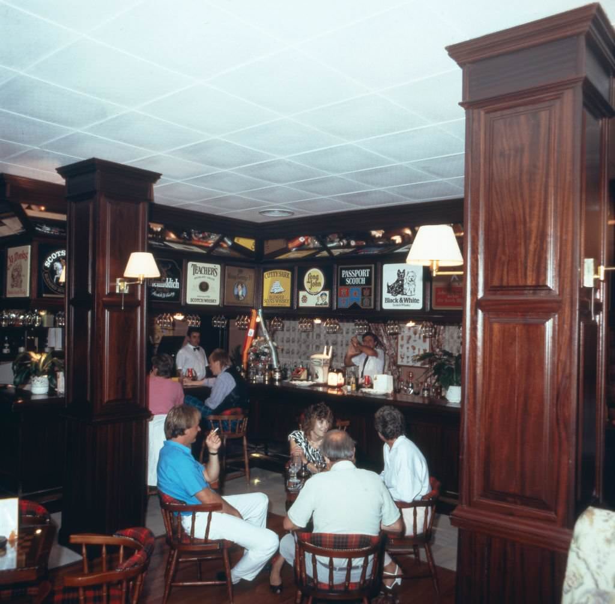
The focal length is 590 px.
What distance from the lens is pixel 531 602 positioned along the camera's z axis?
2396mm

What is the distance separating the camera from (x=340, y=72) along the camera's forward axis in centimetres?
300

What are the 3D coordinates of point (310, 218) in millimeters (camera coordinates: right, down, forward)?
(43, -1076, 7598)

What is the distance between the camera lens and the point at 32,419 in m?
5.60

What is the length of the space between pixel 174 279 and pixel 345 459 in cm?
490

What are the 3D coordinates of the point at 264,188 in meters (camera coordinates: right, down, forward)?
(-0.42, -1.12, 5.79)

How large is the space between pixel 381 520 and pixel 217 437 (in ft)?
4.69

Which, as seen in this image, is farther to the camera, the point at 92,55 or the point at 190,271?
the point at 190,271

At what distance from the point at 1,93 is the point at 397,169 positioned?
2979 millimetres

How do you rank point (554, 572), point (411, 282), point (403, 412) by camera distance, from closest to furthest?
1. point (554, 572)
2. point (403, 412)
3. point (411, 282)

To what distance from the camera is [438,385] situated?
664cm

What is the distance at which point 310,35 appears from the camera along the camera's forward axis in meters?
2.62

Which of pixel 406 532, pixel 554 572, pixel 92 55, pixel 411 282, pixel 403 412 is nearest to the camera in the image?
pixel 554 572

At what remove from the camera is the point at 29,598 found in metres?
2.80

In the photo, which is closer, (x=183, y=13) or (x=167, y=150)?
(x=183, y=13)

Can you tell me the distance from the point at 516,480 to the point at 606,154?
5.12ft

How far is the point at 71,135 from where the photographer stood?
13.7 ft

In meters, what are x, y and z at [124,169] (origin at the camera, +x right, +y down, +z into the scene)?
(-1.54, -1.11, 4.91)

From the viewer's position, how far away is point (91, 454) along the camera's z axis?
4.77 m

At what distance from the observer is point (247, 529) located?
3.91 meters

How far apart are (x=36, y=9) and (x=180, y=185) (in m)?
3.38

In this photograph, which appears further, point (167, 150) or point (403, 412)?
point (403, 412)

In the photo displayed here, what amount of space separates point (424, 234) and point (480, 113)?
745 millimetres
